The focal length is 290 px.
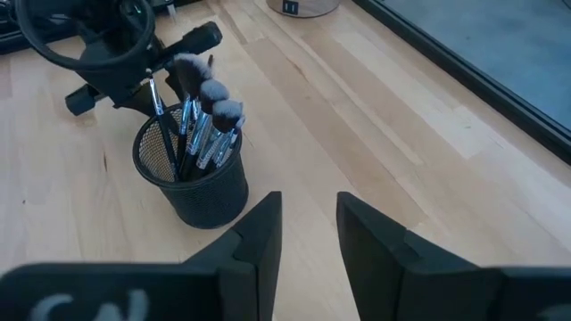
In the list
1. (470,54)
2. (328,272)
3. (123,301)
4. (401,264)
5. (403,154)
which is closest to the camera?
(123,301)

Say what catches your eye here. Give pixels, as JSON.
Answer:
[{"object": "black mesh cup", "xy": [192, 179]}]

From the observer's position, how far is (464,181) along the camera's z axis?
34.2 cm

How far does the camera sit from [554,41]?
195.7 centimetres

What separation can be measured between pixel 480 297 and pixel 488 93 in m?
0.47

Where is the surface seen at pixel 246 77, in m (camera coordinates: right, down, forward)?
(-0.062, -0.132, 0.450)

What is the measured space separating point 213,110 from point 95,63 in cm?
12.0

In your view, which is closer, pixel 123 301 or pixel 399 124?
pixel 123 301

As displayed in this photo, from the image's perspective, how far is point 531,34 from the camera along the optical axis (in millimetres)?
2005

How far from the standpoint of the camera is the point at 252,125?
1.286ft

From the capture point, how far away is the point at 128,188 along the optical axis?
0.34 meters

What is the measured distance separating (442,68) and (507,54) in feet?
6.35

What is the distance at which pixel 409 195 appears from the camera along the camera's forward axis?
331 millimetres

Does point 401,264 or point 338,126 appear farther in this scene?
point 338,126

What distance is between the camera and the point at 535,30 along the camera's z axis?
6.640ft

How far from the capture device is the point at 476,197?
0.33m

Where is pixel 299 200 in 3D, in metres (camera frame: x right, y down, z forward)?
(0.014, 0.043, 0.327)

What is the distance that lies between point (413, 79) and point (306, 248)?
0.32 meters
